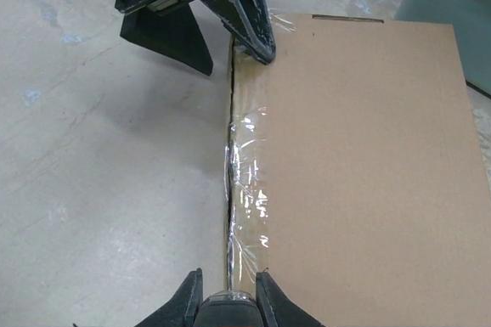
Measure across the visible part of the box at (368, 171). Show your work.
Physical span ≈ 18.1 cm
Edges: (228, 171), (484, 172)
Apparent span = √((484 - 228)² + (172 - 171)²) = 256 px
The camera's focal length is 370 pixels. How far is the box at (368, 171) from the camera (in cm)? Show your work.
Distance from the camera = focal length × physical span / apparent span = 370 × 18.1 / 256 = 26.2 cm
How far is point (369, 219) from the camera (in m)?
0.243
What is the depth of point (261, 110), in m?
0.267
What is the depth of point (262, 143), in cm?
25.7
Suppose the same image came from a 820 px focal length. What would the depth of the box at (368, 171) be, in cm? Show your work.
Distance from the camera = focal length × physical span / apparent span = 820 × 18.1 / 256 = 58.0 cm
